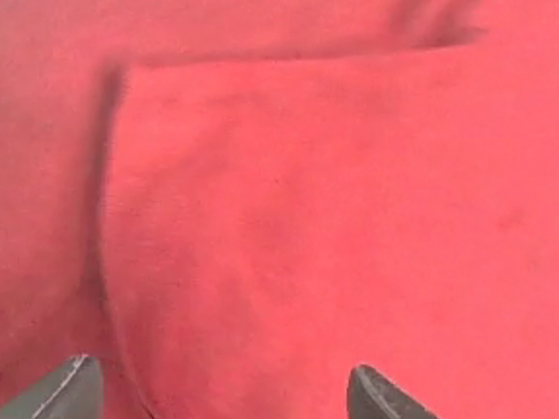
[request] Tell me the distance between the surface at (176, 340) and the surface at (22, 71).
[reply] approx. 8.1 centimeters
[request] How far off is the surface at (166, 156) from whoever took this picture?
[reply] approx. 19.3 centimeters
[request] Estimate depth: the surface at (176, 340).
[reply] approx. 20.7 centimeters
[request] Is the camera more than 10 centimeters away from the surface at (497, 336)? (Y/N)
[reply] Y
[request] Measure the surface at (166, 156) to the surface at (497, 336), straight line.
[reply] approx. 13.1 centimeters
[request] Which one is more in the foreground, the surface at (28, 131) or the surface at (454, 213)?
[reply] the surface at (28, 131)
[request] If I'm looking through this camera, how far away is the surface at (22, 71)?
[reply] approx. 17.4 centimeters
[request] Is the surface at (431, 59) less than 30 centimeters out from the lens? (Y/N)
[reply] Y
